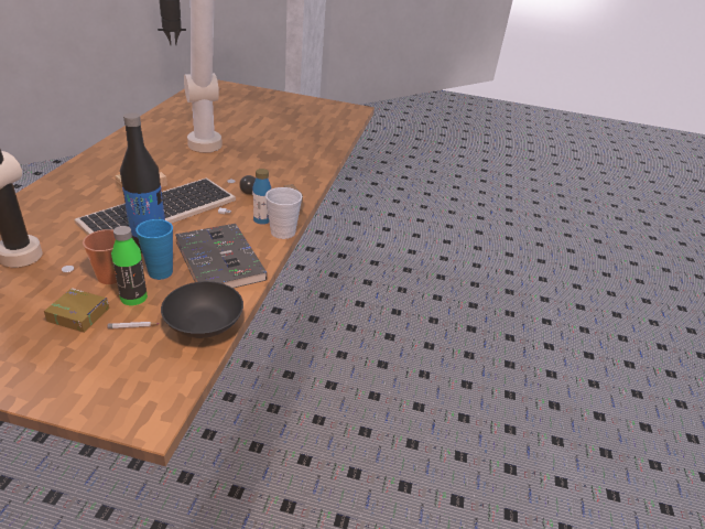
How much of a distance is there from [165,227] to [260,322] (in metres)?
1.346

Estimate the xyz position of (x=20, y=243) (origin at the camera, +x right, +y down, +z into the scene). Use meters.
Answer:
(-0.677, -0.044, 1.115)

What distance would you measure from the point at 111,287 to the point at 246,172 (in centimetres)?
58.2

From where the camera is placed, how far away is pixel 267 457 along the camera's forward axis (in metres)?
1.883

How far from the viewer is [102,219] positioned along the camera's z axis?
1.273 m

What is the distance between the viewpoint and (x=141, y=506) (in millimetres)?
1703

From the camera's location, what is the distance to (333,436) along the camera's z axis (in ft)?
6.490

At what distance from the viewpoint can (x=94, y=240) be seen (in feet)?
3.617

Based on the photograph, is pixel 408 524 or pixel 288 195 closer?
pixel 288 195

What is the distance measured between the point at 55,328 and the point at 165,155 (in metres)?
0.742

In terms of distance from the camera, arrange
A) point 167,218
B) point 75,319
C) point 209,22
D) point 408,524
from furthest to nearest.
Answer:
point 408,524, point 209,22, point 167,218, point 75,319

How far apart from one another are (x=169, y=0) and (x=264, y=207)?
952 mm

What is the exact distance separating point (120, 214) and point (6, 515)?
105.7 cm

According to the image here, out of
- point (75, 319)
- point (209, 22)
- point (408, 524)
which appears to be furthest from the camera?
point (408, 524)

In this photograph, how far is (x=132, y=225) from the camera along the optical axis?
3.842ft

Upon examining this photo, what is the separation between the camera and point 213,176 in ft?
5.000

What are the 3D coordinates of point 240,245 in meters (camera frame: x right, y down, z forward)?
(-0.252, -0.043, 1.231)

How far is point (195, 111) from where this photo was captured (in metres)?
1.588

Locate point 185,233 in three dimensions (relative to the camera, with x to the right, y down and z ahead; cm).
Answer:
(-38.1, -7.2, 124.8)

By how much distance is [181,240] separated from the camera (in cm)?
122.2

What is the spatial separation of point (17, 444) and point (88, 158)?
3.352ft

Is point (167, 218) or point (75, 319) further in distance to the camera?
point (167, 218)
